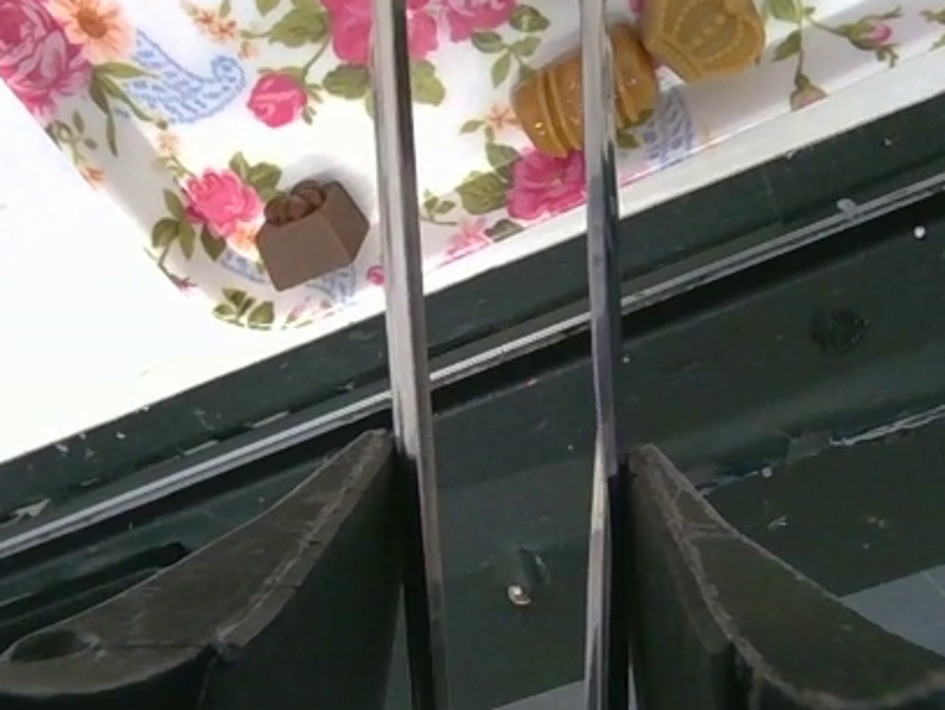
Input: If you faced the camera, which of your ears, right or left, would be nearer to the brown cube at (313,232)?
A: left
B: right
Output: B
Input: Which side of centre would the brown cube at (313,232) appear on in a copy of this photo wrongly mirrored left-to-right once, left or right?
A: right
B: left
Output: A
